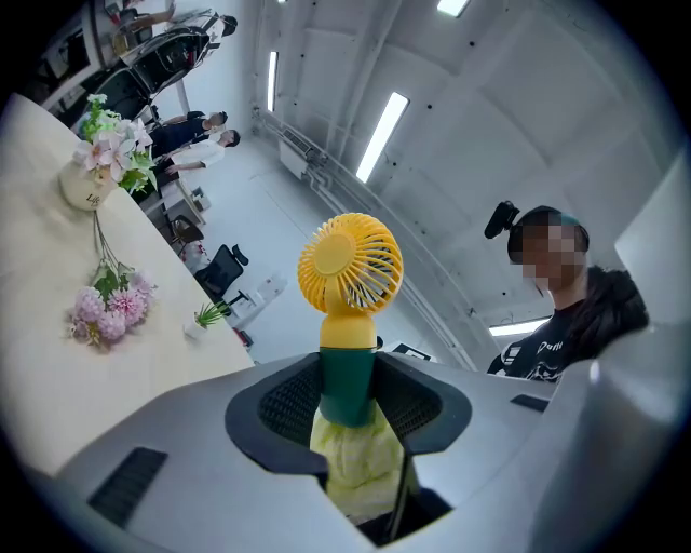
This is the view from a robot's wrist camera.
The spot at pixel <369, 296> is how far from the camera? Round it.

9 centimeters

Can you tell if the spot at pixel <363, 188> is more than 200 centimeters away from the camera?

yes

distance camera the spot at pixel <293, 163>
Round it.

319 centimeters

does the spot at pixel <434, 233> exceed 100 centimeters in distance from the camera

yes

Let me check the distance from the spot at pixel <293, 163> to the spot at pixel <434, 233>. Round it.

339 centimeters

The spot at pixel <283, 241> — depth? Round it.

298 centimeters

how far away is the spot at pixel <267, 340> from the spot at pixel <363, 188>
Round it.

336 centimeters

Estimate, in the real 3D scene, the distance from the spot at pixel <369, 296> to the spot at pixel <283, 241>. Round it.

318 centimeters

